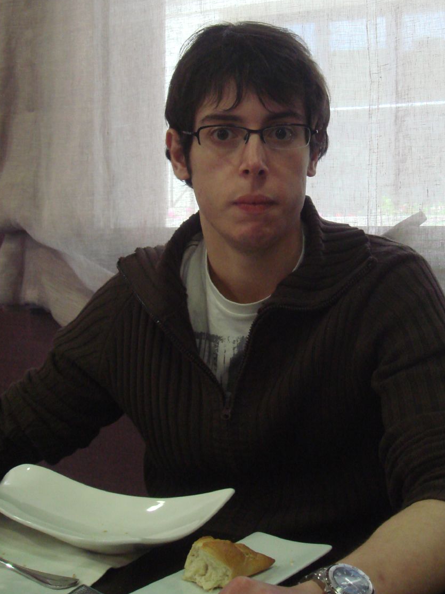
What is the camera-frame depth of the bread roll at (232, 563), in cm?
67.4
